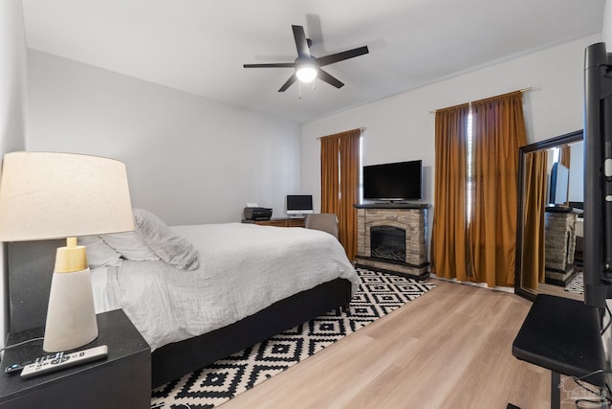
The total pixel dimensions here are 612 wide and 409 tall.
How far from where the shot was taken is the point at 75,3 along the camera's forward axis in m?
2.27

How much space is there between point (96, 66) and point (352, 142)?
3806 millimetres

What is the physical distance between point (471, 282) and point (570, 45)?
9.50 feet

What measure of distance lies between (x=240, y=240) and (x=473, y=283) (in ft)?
10.3

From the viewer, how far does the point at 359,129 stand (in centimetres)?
466

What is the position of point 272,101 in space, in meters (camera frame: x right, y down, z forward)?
(-0.57, -1.73, 4.43)

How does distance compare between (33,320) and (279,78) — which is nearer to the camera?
(33,320)

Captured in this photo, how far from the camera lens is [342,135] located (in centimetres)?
492

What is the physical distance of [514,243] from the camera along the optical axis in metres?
3.16

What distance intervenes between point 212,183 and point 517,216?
13.9 feet

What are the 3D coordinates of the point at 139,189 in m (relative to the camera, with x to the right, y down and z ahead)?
(-2.27, -0.21, 3.60)

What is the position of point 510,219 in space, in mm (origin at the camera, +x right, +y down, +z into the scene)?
(2460, 184, 3188)

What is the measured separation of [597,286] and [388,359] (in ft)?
4.70

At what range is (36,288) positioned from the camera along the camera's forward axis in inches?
42.2

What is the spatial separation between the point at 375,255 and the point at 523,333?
307 cm

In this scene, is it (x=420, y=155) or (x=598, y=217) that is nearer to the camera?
(x=598, y=217)

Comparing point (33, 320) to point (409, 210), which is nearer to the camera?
point (33, 320)

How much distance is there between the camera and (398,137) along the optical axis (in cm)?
425

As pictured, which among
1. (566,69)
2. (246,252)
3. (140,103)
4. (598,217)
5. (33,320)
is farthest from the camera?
(140,103)

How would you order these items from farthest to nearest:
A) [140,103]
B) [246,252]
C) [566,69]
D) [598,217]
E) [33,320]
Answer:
[140,103], [566,69], [246,252], [33,320], [598,217]

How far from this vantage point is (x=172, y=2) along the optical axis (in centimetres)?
226

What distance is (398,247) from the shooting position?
404cm

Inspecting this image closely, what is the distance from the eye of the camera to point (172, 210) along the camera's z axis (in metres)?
3.90
